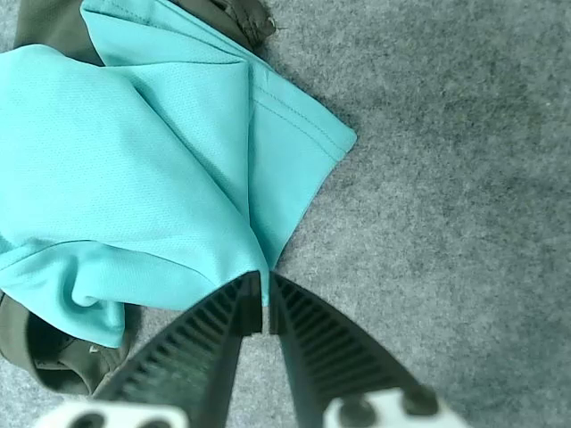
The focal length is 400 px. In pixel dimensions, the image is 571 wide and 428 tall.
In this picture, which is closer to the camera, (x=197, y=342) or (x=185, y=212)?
(x=197, y=342)

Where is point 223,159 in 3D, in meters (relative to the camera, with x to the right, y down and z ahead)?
(-0.023, -0.022, 0.172)

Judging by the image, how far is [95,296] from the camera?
169 millimetres

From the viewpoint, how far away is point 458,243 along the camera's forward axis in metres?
0.19

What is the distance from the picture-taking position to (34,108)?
0.15 meters

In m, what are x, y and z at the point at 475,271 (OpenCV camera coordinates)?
(0.095, 0.029, 0.195)

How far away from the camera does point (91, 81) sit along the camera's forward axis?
0.16 meters

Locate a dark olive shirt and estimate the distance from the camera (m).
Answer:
(53, 357), 0.193 m

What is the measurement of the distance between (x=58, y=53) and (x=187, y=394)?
0.15m

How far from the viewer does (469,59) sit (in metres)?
0.18

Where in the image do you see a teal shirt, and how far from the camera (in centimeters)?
(135, 169), 15.8 centimeters

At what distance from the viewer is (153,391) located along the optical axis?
3.21 inches

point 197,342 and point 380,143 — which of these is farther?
point 380,143

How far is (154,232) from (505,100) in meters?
0.16

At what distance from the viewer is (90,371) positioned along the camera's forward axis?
199 mm

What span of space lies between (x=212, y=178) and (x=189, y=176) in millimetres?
12

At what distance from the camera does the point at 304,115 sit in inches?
7.14

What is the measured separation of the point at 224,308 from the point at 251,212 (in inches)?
3.30
